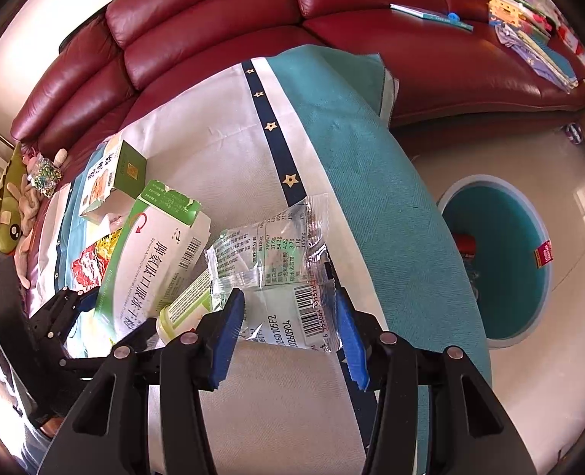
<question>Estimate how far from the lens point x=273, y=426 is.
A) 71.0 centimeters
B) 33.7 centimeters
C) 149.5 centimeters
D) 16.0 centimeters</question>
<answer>D</answer>
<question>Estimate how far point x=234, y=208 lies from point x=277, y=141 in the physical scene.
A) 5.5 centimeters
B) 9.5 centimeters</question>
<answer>B</answer>
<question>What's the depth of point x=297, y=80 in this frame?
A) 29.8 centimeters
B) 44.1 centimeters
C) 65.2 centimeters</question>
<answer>A</answer>
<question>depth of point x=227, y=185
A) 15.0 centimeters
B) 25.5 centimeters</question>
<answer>B</answer>
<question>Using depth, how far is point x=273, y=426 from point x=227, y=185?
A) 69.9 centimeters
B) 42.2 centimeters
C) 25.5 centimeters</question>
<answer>C</answer>
